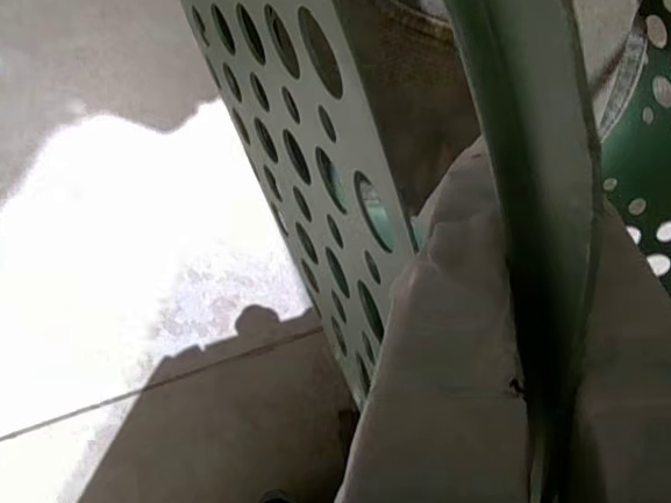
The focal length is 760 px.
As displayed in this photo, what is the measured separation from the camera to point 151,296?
1.658 ft

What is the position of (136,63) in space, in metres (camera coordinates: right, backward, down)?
(-0.115, -0.462, -0.112)

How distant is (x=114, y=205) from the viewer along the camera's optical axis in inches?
19.11

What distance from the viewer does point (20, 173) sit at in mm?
471

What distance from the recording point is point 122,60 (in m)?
0.461

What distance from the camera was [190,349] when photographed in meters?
0.520

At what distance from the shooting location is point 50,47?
1.485 feet

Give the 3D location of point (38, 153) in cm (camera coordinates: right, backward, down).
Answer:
(-17.1, -46.9, -5.8)

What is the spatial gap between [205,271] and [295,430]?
0.137 meters

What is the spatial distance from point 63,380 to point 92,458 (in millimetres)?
59

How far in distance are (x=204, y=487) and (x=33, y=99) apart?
0.281 meters

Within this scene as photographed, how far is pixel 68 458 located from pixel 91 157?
0.657 feet

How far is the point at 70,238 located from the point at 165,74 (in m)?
0.116

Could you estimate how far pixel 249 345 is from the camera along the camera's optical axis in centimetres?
52.6

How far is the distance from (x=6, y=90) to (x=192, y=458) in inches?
10.46

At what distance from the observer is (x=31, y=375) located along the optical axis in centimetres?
50.7

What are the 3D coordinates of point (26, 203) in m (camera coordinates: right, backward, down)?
(-0.180, -0.476, -0.029)

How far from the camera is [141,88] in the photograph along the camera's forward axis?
1.533 feet
